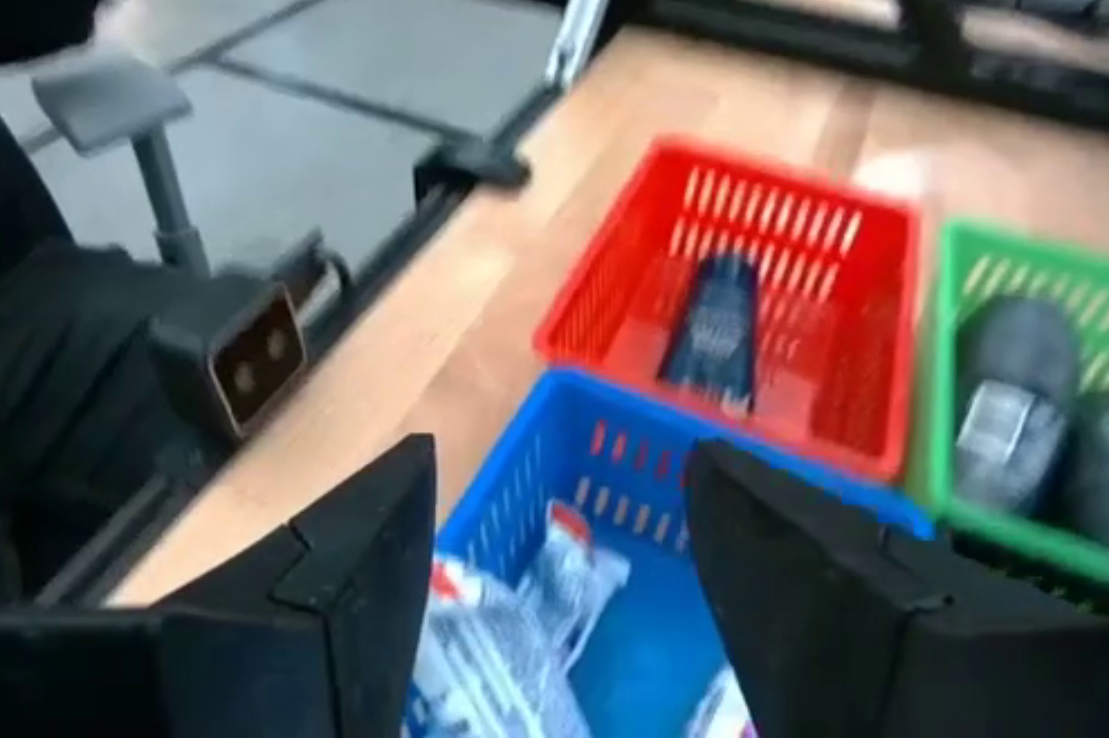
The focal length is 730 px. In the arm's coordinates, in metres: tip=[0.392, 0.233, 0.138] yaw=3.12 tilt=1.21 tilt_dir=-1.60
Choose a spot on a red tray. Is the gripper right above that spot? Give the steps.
Red tray: pixel (649, 223)
Spot straight below the gripper: (532, 689)
Error right in the picture ≈ 0.063 m
Error up in the picture ≈ 0.214 m
Picture right, in the arm's axes = (cos(yaw), sin(yaw)) = (cos(3.12), sin(3.12)) = (-1.000, 0.022)
Picture up, in the arm's axes = (-sin(yaw), cos(yaw)) = (-0.022, -1.000)
Move = error right · picture right + error up · picture up = 0.063 · (-1.000, 0.022) + 0.214 · (-0.022, -1.000) = (-0.068, -0.213) m
New position = tip + move = (0.392, 0.233) + (-0.068, -0.213) = (0.324, 0.020) m
Distance to move = √((-0.068)² + (-0.213)²) = 0.224 m
Lined up (within 0.02 m)? 0.224 ≥ 0.02, so no
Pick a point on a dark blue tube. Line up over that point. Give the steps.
Dark blue tube: pixel (719, 315)
Spot straight below the gripper: (532, 689)
Error right in the picture ≈ 0.082 m
Error up in the picture ≈ 0.152 m
Picture right, in the arm's axes = (cos(yaw), sin(yaw)) = (cos(3.12), sin(3.12)) = (-1.000, 0.022)
Picture up, in the arm's axes = (-sin(yaw), cos(yaw)) = (-0.022, -1.000)
Move = error right · picture right + error up · picture up = 0.082 · (-1.000, 0.022) + 0.152 · (-0.022, -1.000) = (-0.085, -0.150) m
New position = tip + move = (0.392, 0.233) + (-0.085, -0.150) = (0.307, 0.083) m
Distance to move = √((-0.085)² + (-0.150)²) = 0.172 m
Lined up to begin with (within 0.02 m)? 0.172 ≥ 0.02, so no
